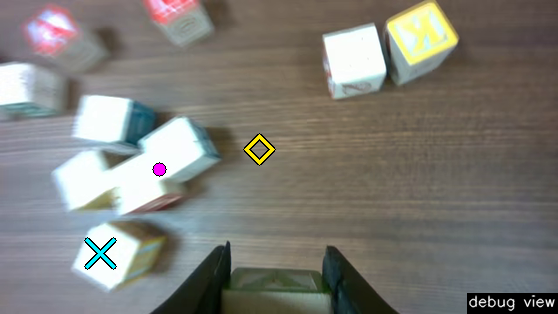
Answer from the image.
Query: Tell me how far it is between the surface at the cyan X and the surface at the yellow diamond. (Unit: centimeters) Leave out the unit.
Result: 12.0
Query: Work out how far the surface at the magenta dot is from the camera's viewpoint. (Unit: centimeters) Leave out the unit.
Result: 17.6
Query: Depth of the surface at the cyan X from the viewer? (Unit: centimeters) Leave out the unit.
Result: 17.3
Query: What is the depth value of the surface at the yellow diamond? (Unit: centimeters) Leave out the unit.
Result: 20.1
